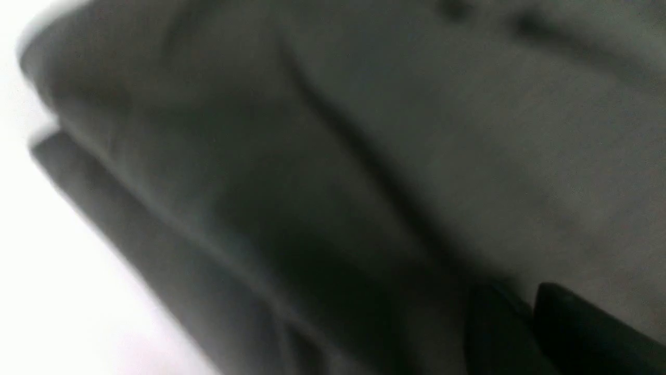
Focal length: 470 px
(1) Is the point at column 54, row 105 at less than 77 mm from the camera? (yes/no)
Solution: No.
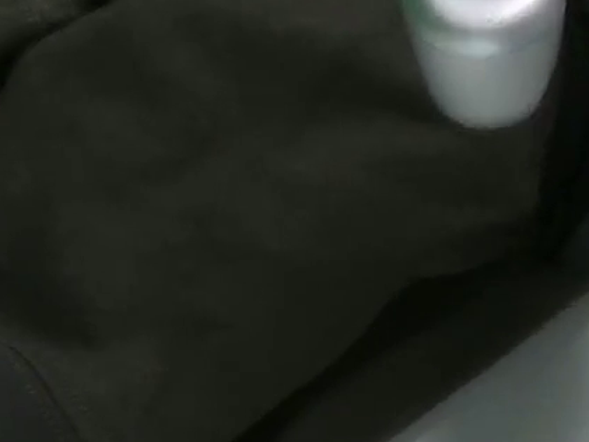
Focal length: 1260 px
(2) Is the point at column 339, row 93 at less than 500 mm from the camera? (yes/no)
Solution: Yes.
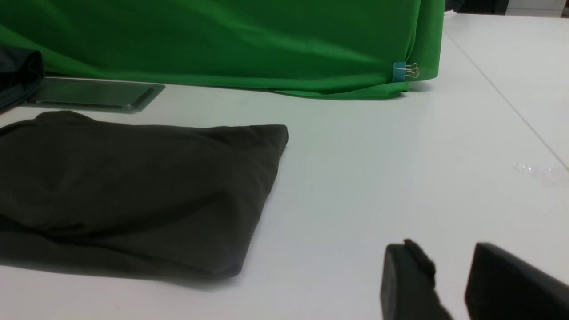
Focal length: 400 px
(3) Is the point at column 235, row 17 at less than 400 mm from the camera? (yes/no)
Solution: No.
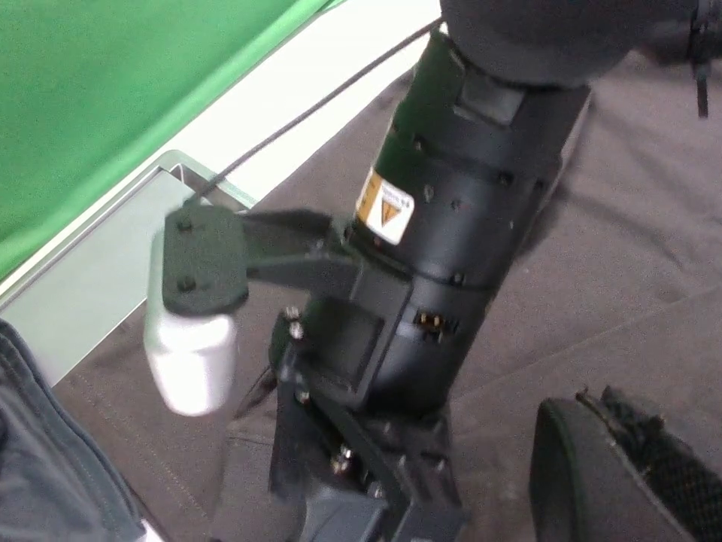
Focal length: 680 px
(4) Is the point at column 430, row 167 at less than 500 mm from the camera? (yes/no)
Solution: Yes.
